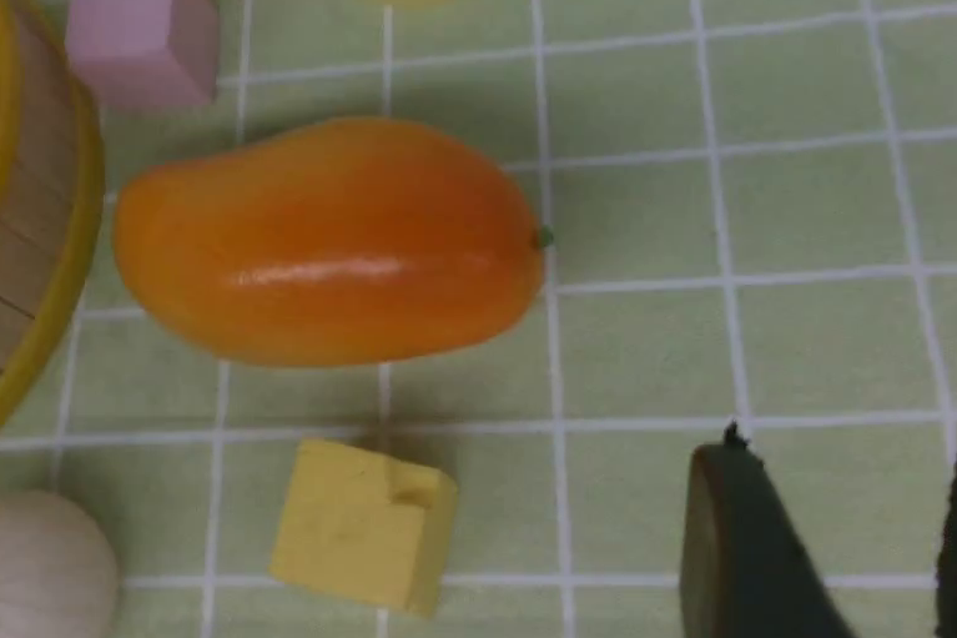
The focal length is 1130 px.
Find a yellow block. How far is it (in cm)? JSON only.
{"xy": [369, 505], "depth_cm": 27.8}
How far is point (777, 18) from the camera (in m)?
0.336
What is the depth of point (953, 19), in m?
0.324
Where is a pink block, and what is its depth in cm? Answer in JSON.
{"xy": [142, 14], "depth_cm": 34.3}
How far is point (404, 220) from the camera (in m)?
0.281
